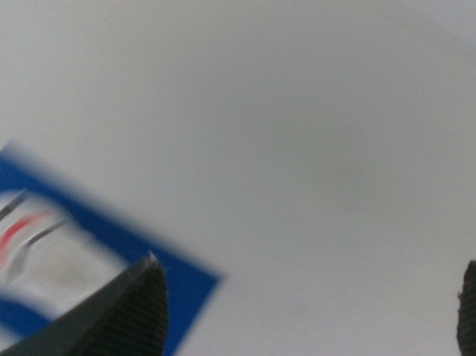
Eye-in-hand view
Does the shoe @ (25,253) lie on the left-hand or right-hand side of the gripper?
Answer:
left
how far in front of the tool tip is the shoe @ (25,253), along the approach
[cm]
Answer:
18.2
